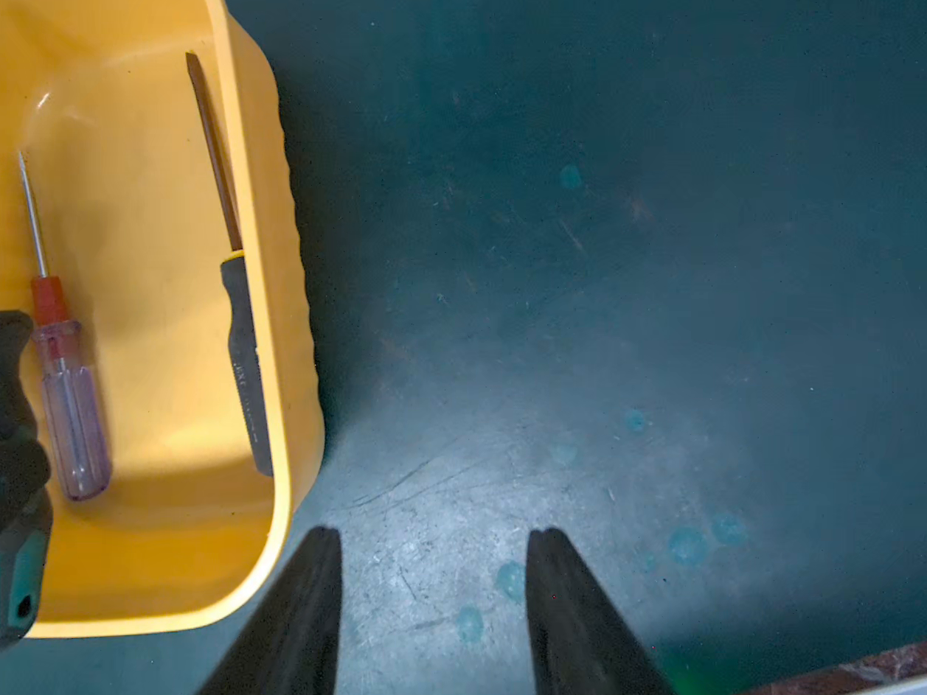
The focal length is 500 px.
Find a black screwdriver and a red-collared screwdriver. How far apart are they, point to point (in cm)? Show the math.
Black screwdriver: at (242, 362), depth ≈ 22.3 cm
Red-collared screwdriver: at (71, 390), depth ≈ 24.9 cm
Gap in the image plane ≈ 9.7 cm
Depth gap = 24.9 - 22.3 = 2.6 cm
Total distance = √(gap in the image plane² + depth gap²) = √(9.7² + 2.6²) = 10.0 cm
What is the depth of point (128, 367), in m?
0.256
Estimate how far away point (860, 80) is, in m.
0.211
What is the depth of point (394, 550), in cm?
23.8
